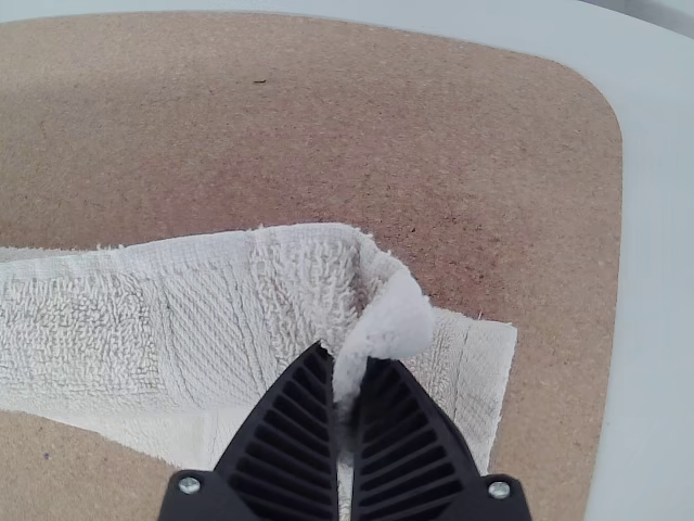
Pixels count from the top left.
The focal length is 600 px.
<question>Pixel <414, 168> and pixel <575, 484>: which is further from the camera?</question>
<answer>pixel <414, 168></answer>
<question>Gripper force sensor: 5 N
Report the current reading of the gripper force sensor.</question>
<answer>5 N</answer>
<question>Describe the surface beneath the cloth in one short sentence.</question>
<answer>It is a flat, speckled brown surface with a rounded corner and a pale area around it.</answer>
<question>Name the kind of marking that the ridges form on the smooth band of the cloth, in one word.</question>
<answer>Stripes</answer>
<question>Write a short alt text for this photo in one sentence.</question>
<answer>A black two-fingered gripper pinches a fold of a white towel over a brown surface.</answer>
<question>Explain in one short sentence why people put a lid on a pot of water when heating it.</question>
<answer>A lid traps heat and steam, so the water boils sooner.</answer>
